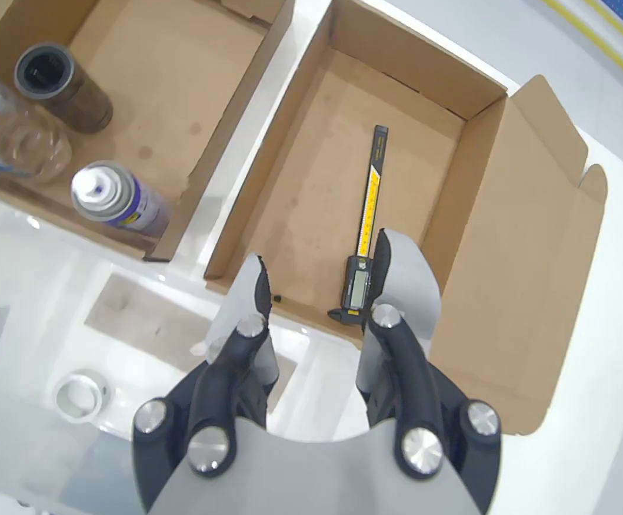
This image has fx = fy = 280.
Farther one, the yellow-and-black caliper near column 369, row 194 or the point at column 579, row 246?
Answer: point at column 579, row 246
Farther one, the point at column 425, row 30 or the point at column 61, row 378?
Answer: point at column 425, row 30
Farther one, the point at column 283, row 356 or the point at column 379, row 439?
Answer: point at column 283, row 356
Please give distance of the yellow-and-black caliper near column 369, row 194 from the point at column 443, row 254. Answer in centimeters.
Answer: 10.6
